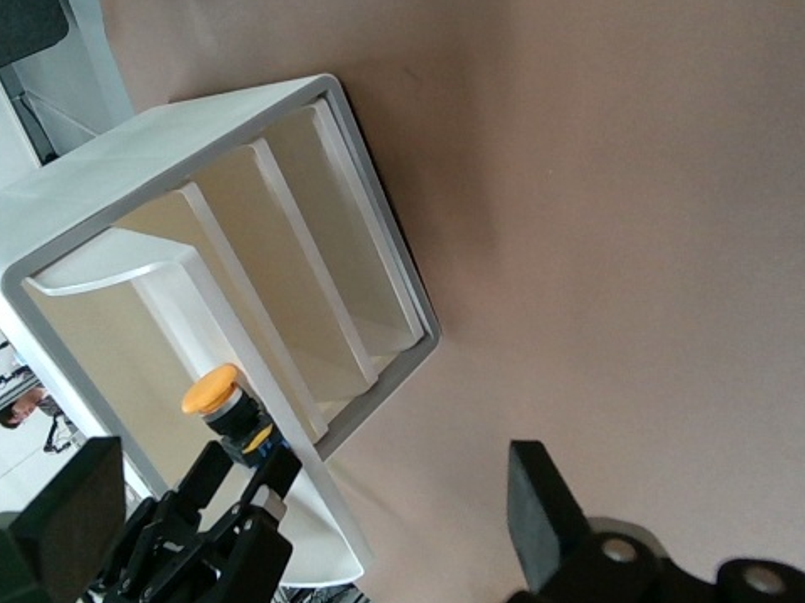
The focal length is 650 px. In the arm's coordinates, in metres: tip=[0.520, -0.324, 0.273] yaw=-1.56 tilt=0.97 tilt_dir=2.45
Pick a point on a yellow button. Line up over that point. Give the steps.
Yellow button: at (214, 388)
Spot straight below the gripper: (732, 56)
Offset right in the image ≈ -0.144 m
Offset up in the image ≈ -0.169 m
Image right, in the arm's axes = (cos(yaw), sin(yaw)) = (cos(-1.56), sin(-1.56)) = (0.011, -1.000)
Image up, in the arm's axes = (-sin(yaw), cos(yaw)) = (1.000, 0.011)
Move = offset right × image right + offset up × image up = -0.144 × (0.011, -1.000) + (-0.169) × (1.000, 0.011) = (-0.171, 0.142) m
New position = tip + move = (0.520, -0.324) + (-0.171, 0.142) = (0.349, -0.182) m
Distance to move = √((-0.171)² + 0.142²) = 0.222 m
Lined up already (within 0.02 m)? 0.222 ≥ 0.02, so no
